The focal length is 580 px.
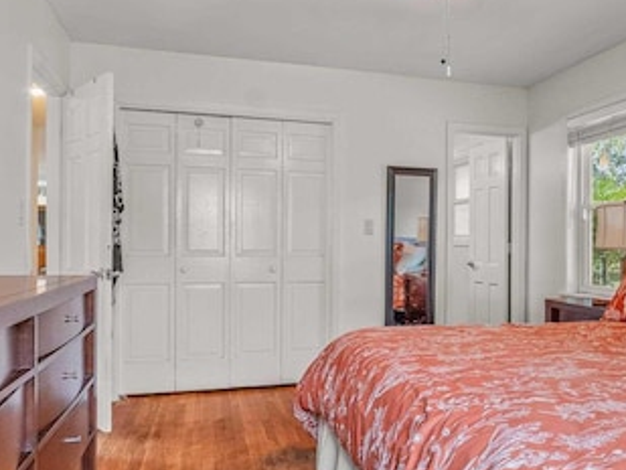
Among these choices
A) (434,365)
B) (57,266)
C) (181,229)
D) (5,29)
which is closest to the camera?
(434,365)

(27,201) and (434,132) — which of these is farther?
(434,132)

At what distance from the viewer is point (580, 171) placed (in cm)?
410

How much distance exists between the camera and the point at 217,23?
142 inches

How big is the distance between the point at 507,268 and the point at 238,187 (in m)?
2.27

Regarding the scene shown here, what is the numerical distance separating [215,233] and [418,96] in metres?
1.91

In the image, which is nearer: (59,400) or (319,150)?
(59,400)

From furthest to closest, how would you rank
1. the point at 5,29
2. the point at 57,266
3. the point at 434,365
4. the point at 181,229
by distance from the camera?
the point at 181,229, the point at 57,266, the point at 5,29, the point at 434,365

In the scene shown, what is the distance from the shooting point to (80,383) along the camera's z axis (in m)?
2.03

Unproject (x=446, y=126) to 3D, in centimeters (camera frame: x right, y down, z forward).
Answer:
(109, -88, 459)

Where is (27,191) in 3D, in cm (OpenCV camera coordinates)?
(-135, -21, 294)

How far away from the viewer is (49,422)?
1.66 metres

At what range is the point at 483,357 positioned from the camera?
5.97 ft

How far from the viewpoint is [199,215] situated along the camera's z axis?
14.1 feet

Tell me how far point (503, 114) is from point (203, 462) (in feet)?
11.5

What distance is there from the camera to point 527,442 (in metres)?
1.07

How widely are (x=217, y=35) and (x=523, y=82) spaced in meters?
2.44

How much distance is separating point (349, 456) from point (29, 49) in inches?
96.0

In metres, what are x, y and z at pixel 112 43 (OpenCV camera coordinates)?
(-1.32, -1.28, 4.05)

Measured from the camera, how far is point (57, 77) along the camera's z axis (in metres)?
3.56

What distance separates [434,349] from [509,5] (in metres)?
2.11

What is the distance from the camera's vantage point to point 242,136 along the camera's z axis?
434 cm
